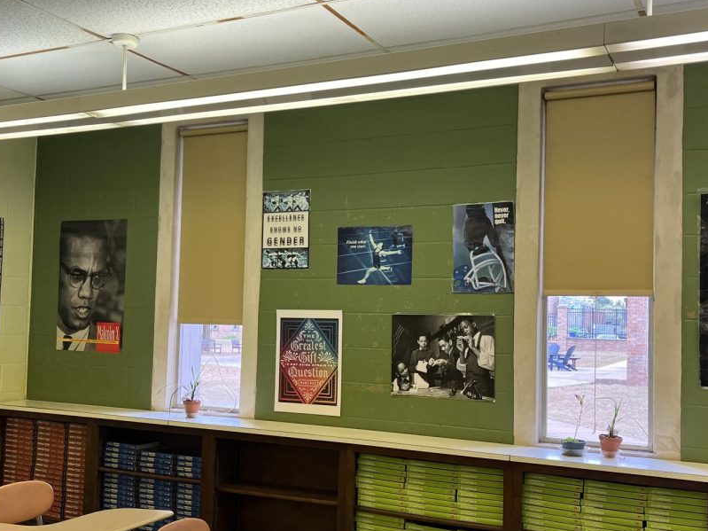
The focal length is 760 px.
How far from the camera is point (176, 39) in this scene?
165 inches

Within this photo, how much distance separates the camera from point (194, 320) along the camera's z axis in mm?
5428

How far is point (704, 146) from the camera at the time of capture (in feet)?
13.0

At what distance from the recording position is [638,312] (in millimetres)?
4171

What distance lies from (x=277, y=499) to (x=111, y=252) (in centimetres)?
226

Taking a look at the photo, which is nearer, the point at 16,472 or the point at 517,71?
the point at 517,71

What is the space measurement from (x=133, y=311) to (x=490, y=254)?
2.71 meters

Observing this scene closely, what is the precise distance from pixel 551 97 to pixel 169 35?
7.02 ft

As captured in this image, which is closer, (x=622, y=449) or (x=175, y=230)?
(x=622, y=449)

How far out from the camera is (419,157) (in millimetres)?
4723

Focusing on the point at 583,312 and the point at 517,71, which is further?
the point at 583,312

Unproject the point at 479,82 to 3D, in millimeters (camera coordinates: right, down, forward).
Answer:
(536, -774, 3256)

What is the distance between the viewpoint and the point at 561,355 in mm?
4370

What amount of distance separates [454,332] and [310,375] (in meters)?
1.02

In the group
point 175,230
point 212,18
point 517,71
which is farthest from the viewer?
point 175,230

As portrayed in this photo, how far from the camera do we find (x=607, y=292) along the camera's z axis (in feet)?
13.7

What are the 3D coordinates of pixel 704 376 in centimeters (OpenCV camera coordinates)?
(182, 57, 390)

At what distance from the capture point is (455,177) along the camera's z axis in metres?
4.61

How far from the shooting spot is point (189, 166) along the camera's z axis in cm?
555

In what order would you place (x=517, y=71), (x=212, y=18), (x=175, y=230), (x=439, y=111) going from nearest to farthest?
(x=517, y=71) → (x=212, y=18) → (x=439, y=111) → (x=175, y=230)

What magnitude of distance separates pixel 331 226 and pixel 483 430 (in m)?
1.61

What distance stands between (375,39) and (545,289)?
1687 mm

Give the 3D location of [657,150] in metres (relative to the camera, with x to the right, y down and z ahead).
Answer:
(1.62, -0.61, 4.06)
